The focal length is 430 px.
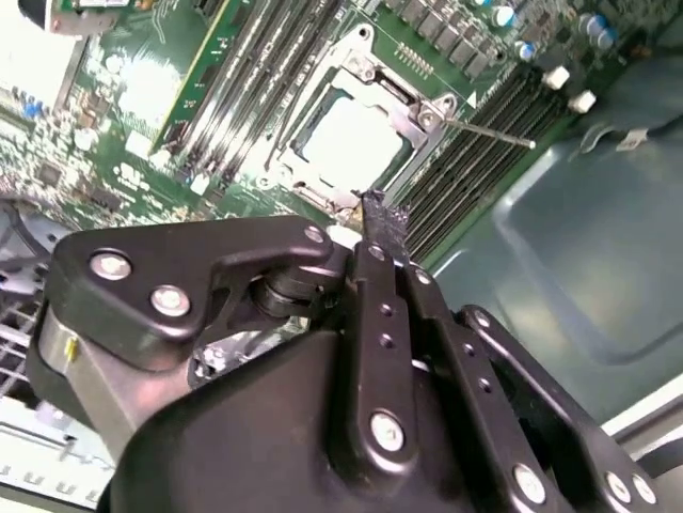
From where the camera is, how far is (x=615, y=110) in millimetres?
209

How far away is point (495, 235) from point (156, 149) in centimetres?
18.6

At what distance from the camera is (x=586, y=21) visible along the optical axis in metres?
0.20

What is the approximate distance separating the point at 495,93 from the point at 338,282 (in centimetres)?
16.2

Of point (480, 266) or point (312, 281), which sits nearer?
point (312, 281)

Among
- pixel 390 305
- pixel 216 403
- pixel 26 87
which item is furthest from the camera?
pixel 26 87

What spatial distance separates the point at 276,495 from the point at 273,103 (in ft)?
0.65

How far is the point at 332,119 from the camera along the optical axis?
21.8 centimetres

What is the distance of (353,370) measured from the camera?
72 millimetres

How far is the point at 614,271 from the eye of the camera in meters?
0.17

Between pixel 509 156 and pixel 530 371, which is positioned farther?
pixel 509 156

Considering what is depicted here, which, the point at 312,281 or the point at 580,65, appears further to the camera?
the point at 580,65

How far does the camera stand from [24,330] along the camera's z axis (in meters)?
0.26

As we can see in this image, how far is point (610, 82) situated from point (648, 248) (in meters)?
0.11

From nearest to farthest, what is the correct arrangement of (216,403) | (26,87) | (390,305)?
(216,403) < (390,305) < (26,87)

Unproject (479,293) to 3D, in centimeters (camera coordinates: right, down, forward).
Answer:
(7.5, 2.1, 22.8)

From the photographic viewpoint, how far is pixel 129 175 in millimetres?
240

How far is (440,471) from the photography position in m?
0.07

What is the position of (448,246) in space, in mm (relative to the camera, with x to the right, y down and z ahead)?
(69, -5, 267)

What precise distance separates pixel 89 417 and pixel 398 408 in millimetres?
55

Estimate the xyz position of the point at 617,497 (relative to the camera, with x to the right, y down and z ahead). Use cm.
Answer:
(4.9, 4.3, 7.5)

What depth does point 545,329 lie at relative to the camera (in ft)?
0.59

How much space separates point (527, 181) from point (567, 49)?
69 millimetres
